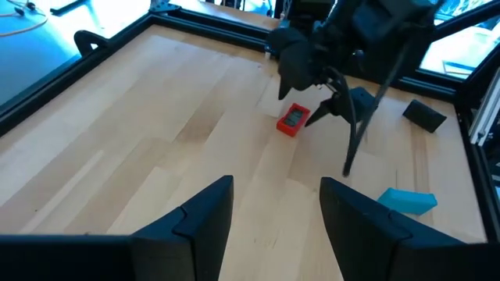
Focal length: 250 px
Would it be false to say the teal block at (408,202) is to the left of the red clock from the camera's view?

Yes.

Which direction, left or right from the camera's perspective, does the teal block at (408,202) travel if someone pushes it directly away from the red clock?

Right.

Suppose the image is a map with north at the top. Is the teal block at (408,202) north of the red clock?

No.

